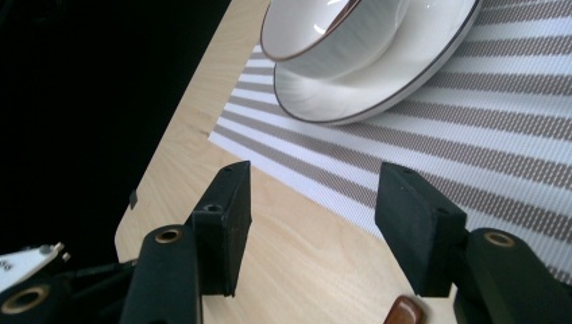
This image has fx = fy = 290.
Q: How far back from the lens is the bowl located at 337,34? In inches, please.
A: 6.8
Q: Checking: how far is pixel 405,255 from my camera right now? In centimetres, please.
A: 8.5
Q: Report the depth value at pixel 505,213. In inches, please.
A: 5.6
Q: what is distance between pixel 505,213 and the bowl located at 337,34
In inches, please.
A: 5.1
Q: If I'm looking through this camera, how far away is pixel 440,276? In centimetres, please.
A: 7.4
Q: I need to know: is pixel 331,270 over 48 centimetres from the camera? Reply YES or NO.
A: NO
